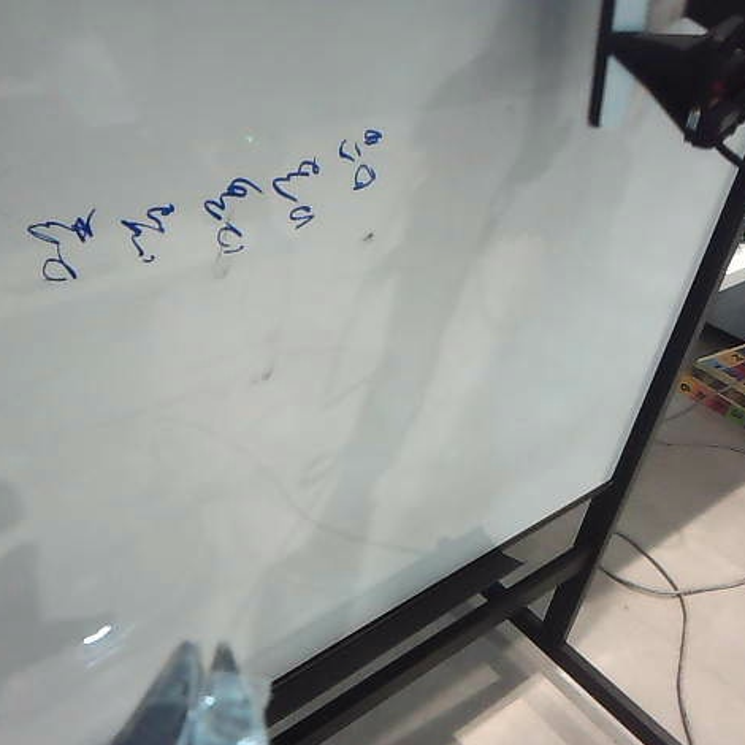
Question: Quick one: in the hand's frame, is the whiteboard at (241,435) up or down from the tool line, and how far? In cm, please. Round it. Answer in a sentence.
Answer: For the arm to point straight at the whiteboard at (241,435), its up/down shift in the gripper frame is 21 cm down.

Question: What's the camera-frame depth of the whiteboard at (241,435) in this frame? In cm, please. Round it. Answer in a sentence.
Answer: The picture puts the whiteboard at a depth of 52 cm.

